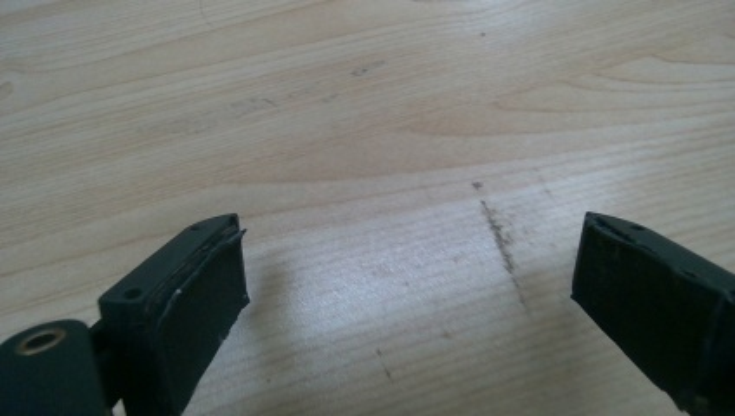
I'm trying to tell which is farther from the camera, the spot at (637, 397) or the spot at (333, 35).
Answer: the spot at (333, 35)
Looking at this photo, what's the depth of the spot at (474, 325)?
Answer: 0.104 meters
Measure the spot at (333, 35) to the spot at (172, 104), straight line.
Answer: 0.063 meters
